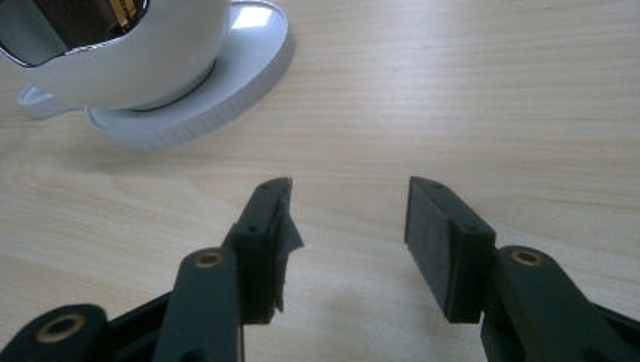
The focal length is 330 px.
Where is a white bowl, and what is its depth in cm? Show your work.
Position in the image: (135, 71)
Edges: (49, 90), (225, 29)
Size in pixels = sqrt((225 - 49)^2 + (90 - 29)^2) = 186 px
True size ≈ 10.5 cm
Distance = focal length * true size / size in pixels = 330 * 10.5 / 186 = 18.6 cm
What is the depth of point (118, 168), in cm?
21.3
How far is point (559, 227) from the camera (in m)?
0.119
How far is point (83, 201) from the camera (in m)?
0.201
